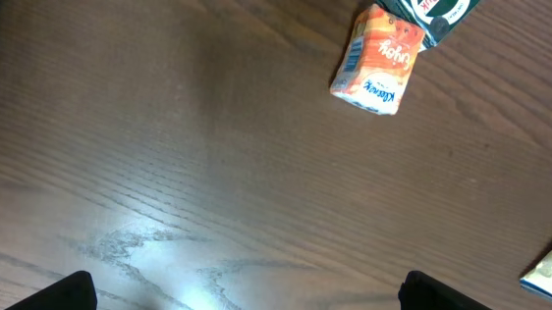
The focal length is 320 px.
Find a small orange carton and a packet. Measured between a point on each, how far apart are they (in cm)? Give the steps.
Small orange carton: at (370, 82), depth ≈ 25.1 cm
Packet: at (437, 15), depth ≈ 25.4 cm
Offset across the image ≈ 7.9 cm
Depth offset = 25.4 − 25.1 = 0.3 cm
Straight-line distance = √(offset across the image² + depth offset²) = √(7.9² + 0.3²) = 7.9 cm
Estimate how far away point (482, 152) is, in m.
0.313
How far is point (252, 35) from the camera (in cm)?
26.5
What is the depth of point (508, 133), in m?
0.315
